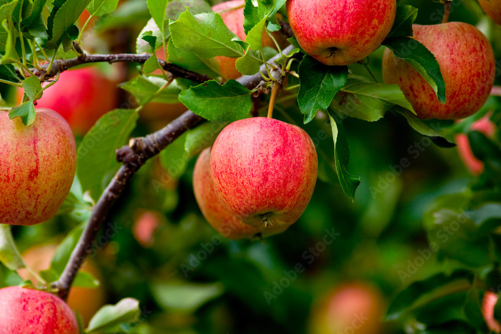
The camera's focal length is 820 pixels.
Input: depth of the apple at (15, 165)
Measure in centimeters.
Output: 47.6 centimeters
Input: How much distance separates the camera from the green leaf at (103, 150) (centimeters)?
Output: 59.8 centimeters
Input: Depth to pixel (190, 23), please. Measure in centimeters.
Output: 47.9 centimeters
